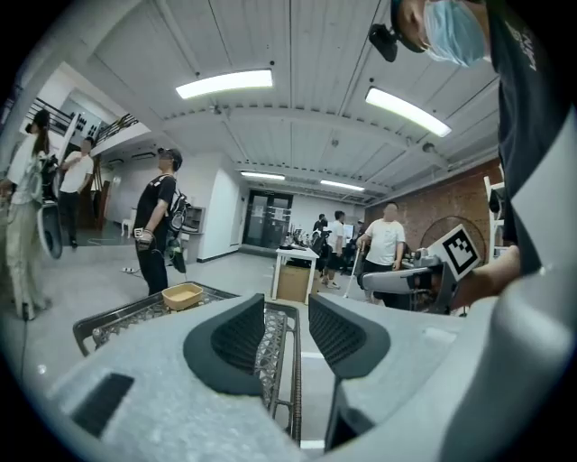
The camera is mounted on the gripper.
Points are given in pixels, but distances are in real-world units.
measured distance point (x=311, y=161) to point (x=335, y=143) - 967 millimetres
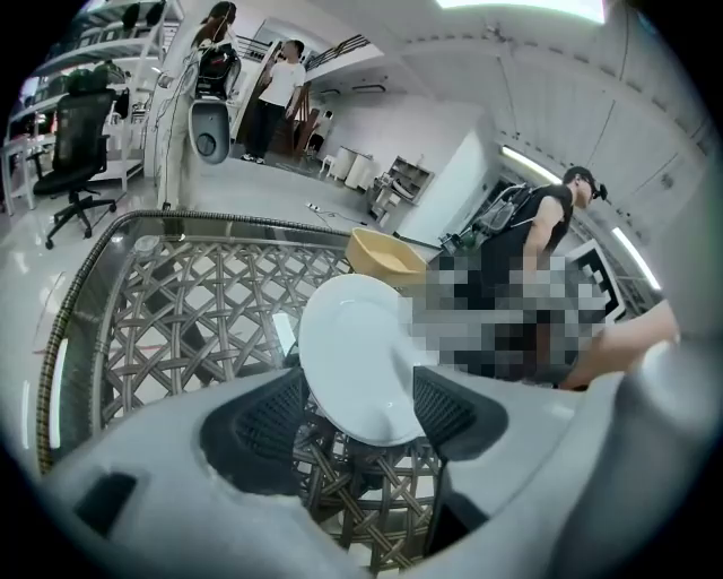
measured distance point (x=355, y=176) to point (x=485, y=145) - 2742 millimetres
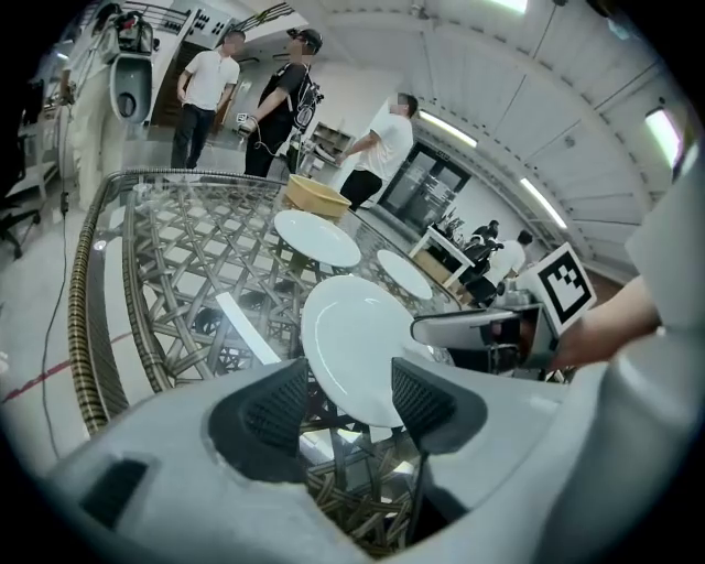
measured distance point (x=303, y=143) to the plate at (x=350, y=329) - 3498 millimetres
